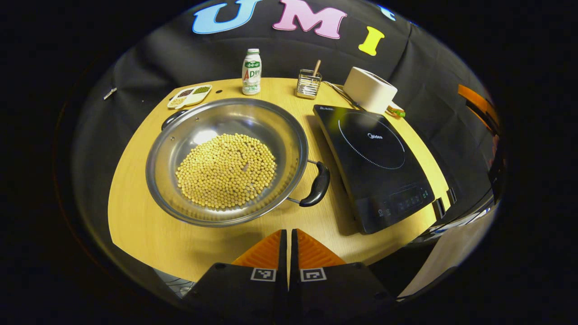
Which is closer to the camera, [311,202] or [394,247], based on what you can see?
[311,202]

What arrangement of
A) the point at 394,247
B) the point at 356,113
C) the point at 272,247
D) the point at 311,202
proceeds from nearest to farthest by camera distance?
1. the point at 272,247
2. the point at 311,202
3. the point at 394,247
4. the point at 356,113

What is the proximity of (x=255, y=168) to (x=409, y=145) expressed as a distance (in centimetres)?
54.8

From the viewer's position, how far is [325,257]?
0.271 feet

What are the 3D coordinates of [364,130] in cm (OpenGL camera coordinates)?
(18.8, 9.7, -31.6)

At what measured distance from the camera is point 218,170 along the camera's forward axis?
0.807 feet

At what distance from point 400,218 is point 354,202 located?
11.5 centimetres

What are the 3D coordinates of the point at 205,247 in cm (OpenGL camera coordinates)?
(-13.6, -15.3, -17.1)

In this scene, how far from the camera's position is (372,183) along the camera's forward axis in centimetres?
23.1

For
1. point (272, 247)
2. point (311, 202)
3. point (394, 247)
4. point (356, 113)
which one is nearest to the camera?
point (272, 247)

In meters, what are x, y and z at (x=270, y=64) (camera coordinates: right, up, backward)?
(-0.089, 0.564, -0.550)

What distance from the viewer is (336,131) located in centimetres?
30.0

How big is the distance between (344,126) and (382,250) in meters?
0.33

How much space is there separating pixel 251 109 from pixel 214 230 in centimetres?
28.1

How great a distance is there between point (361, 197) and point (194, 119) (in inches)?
14.56

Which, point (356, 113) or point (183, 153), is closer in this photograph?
point (183, 153)

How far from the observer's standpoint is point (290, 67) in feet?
1.92

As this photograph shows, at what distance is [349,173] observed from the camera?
0.24 m

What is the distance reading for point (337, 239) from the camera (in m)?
0.21

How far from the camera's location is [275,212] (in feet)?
0.75

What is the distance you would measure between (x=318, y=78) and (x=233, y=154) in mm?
387

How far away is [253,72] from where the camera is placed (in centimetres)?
36.1

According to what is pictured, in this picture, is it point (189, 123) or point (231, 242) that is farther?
point (189, 123)
